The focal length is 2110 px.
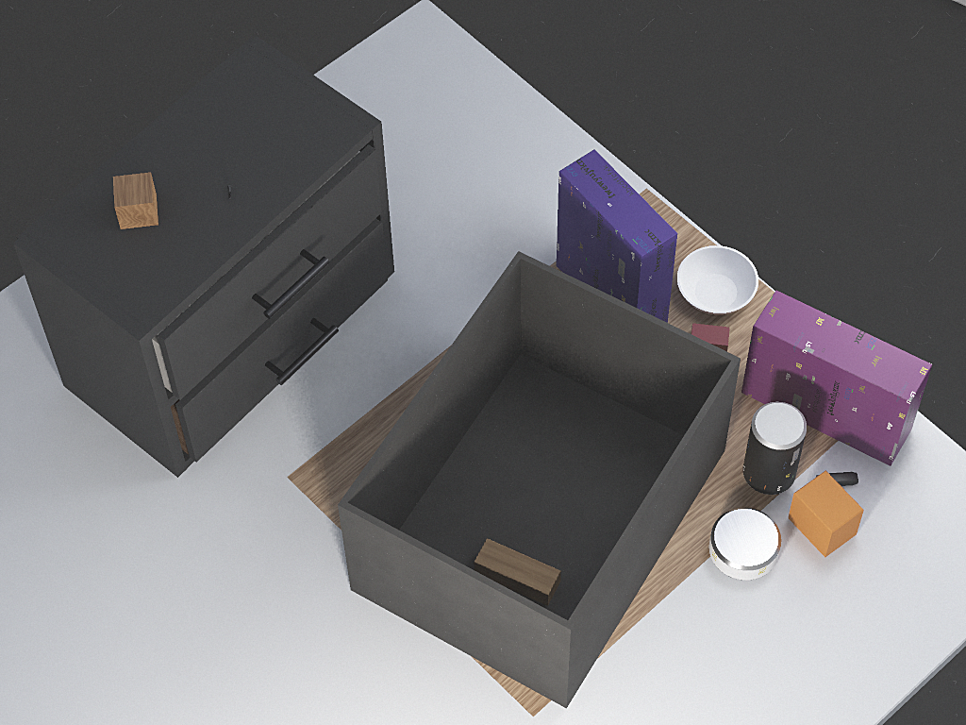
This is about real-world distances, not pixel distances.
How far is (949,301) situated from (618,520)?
143.7 centimetres

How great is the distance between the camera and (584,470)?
263.2cm

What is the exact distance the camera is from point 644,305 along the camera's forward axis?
104.57 inches

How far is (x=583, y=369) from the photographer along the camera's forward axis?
2.67 metres

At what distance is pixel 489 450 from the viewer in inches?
104.27

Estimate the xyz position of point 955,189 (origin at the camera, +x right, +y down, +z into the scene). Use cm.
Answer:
(88.4, -32.4, 395.6)

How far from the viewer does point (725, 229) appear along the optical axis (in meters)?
3.91

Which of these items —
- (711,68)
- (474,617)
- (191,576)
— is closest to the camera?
(474,617)

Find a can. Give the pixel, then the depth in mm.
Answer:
(744, 544), 2539 mm

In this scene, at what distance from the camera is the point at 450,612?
243.2 centimetres

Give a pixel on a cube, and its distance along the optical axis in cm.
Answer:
(135,200), 241.5 cm

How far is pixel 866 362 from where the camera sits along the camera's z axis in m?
2.53

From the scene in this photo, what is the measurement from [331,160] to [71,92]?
5.735ft

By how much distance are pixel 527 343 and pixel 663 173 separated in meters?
1.37

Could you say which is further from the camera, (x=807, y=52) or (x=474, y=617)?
(x=807, y=52)

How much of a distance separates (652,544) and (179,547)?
0.58 meters

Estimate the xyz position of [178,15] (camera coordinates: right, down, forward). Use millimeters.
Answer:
(-605, -690, 4205)

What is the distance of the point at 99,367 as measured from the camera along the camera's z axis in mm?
2544

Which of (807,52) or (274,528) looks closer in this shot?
(274,528)
